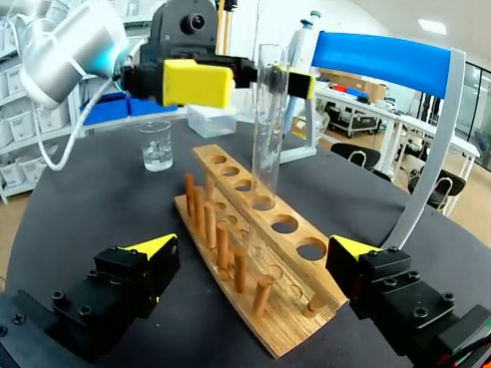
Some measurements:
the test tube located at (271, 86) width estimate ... 1.9 cm.
